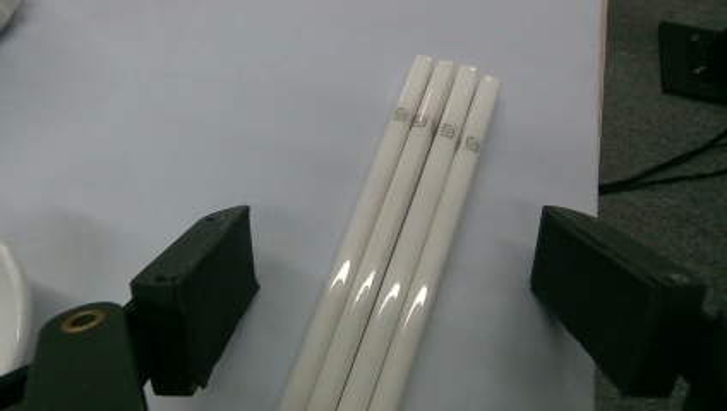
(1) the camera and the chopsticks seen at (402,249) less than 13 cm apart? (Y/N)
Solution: Y.
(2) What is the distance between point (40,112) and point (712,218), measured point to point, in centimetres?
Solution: Roughly 120.9 cm.
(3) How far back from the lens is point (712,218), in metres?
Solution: Roughly 0.880 m.
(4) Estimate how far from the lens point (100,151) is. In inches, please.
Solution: Roughly 4.9 in.
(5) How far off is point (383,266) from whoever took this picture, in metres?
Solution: Roughly 0.101 m.
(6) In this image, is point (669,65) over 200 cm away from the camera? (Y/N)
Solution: N.
